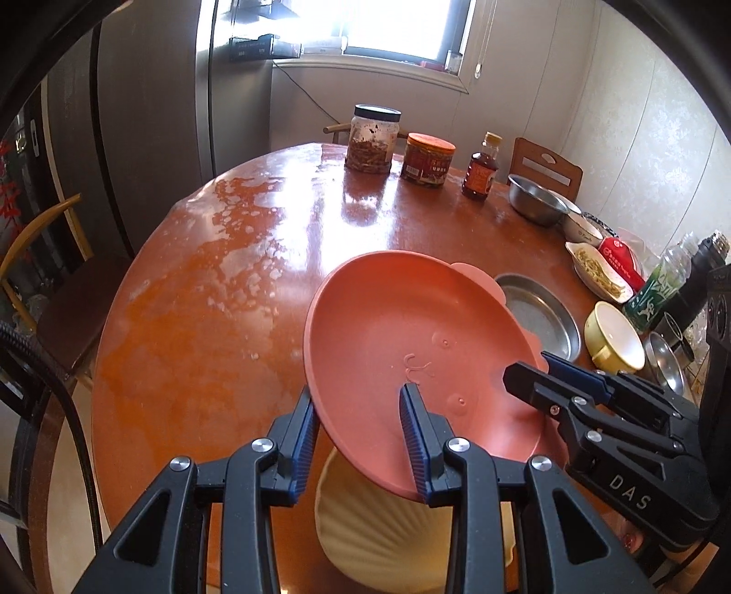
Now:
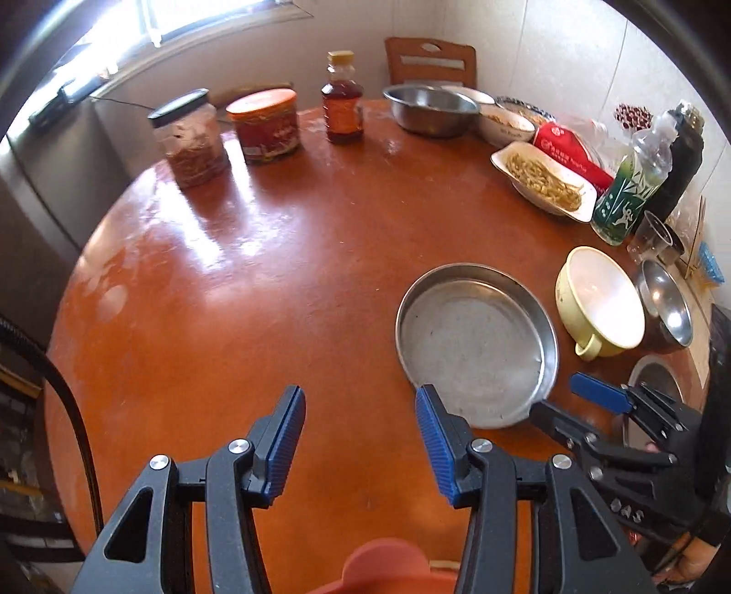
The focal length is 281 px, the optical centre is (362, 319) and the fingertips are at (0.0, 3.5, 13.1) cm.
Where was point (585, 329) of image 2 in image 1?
[600, 342]
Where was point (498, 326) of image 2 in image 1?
[545, 325]
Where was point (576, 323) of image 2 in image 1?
[595, 339]
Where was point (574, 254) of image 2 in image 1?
[603, 305]
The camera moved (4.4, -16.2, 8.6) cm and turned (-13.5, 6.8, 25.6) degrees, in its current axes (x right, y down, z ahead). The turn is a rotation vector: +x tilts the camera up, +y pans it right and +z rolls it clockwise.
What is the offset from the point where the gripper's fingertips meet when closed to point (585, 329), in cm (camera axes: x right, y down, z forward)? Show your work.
Same point in image 1: (600, 342)
Lens distortion: too large to triangulate
Estimated depth ≈ 18.2 cm
Right of the camera ≈ 18.8 cm
Down from the camera ≈ 0.9 cm
Offset = (right, down, depth) - fingertips = (18.8, 0.9, 18.2) - (0.0, 3.5, 13.1) = (18.8, -2.6, 5.1) cm
Is that point where the fingertips would close? no
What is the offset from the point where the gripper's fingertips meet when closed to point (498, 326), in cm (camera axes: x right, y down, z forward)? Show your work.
Same point in image 1: (545, 325)
Lens distortion: too large to triangulate
Estimated depth ≈ 22.4 cm
Right of the camera ≈ 11.8 cm
Down from the camera ≈ 0.6 cm
Offset = (right, down, depth) - fingertips = (11.8, 0.6, 22.4) - (0.0, 3.5, 13.1) = (11.8, -2.9, 9.3) cm
Is that point where the fingertips would close? no
